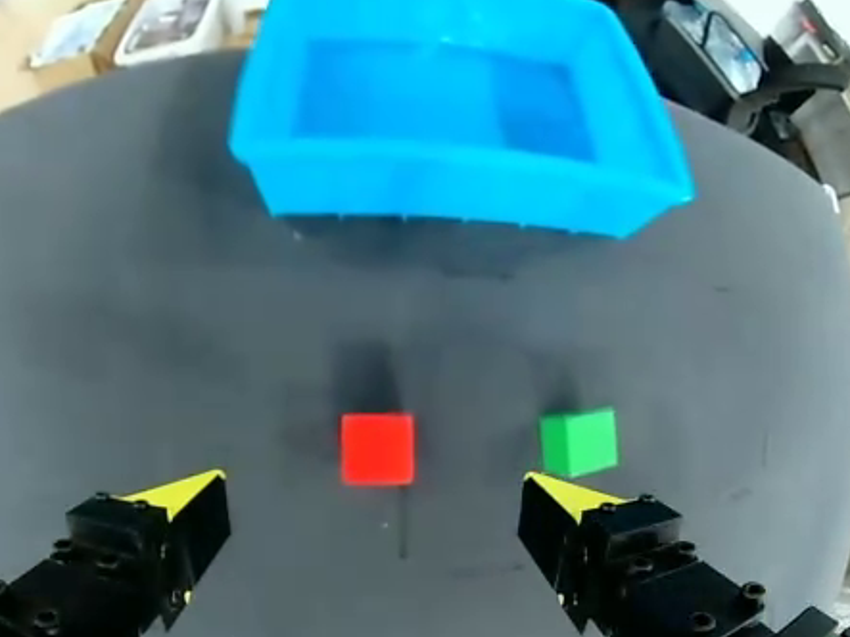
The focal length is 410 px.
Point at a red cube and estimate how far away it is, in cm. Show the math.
Location: (377, 440)
Edge pixels: (342, 449), (413, 449)
Apparent size = 413 − 342 = 71 px
True size ≈ 3.0 cm
Distance from the camera = focal length × true size ÷ apparent size = 410 × 3.0 ÷ 71 = 17.3 cm
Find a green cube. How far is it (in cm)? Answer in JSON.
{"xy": [576, 440], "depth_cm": 17.2}
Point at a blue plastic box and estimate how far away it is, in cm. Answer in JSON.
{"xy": [409, 91], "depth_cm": 23.3}
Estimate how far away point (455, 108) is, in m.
0.233
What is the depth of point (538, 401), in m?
0.203
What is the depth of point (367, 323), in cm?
20.5
